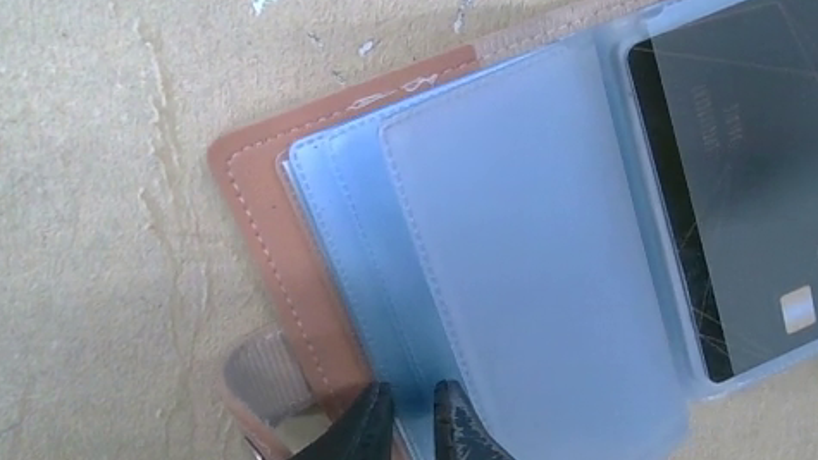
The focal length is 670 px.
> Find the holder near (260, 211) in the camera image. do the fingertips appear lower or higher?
lower
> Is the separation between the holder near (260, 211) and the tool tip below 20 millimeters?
no
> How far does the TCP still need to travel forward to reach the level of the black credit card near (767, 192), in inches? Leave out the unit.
1.5
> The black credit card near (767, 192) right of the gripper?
yes
